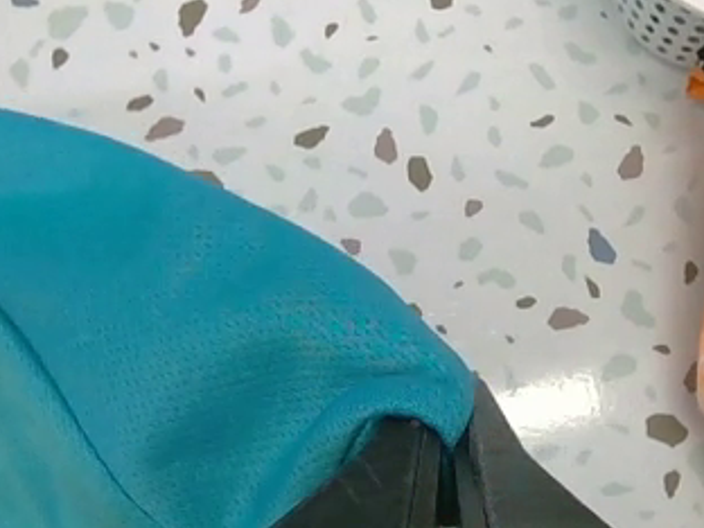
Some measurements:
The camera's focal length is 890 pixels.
As far as I can tell, the spot at pixel 407,366 is 132 millimetres from the camera.
Comparing how far the spot at pixel 493,384 and the spot at pixel 418,37 are from the camera, the farther is the spot at pixel 418,37.
From where the picture was taken, the spot at pixel 605,511 is about 409 millimetres away.
The 3D distance between the spot at pixel 493,384 and the spot at pixel 418,37 comes to 200 millimetres.
As far as I can tell, the spot at pixel 314,168 is 474 millimetres from the camera.
The distance separating the spot at pixel 605,511 and the spot at pixel 177,37 is roughly 336 millimetres.
A string stretched from the spot at pixel 314,168 to the spot at pixel 407,366 would measure 349 millimetres.
In this image, the depth of the spot at pixel 484,280 is roughly 450 millimetres.
